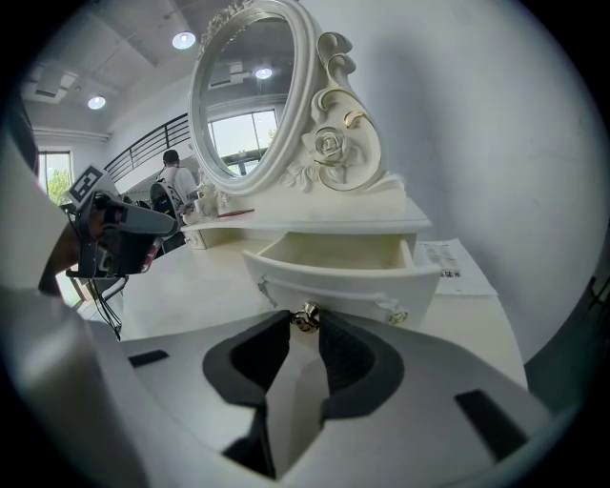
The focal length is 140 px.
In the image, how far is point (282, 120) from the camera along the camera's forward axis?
22.5 centimetres

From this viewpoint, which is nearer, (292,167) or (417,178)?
(292,167)

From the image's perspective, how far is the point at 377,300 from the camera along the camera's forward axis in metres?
0.093

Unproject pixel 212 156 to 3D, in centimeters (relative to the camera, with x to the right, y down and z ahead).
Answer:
(-33.4, -30.7, 41.6)

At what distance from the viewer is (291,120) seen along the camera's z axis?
8.57 inches

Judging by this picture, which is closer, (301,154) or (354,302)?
(354,302)

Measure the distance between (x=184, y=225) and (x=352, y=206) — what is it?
0.606m

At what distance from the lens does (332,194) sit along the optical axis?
0.837ft

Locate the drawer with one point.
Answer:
(335, 263)

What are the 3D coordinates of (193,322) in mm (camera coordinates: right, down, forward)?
(-154, 111, 154)

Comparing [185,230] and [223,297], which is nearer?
[223,297]

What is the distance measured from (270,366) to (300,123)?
330mm

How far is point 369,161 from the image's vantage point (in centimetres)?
20.2

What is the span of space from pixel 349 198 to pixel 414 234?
0.146 metres

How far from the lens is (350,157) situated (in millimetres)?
212

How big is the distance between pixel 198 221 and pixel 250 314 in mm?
442

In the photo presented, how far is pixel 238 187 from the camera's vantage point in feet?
1.198

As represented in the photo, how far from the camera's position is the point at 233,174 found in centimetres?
40.7
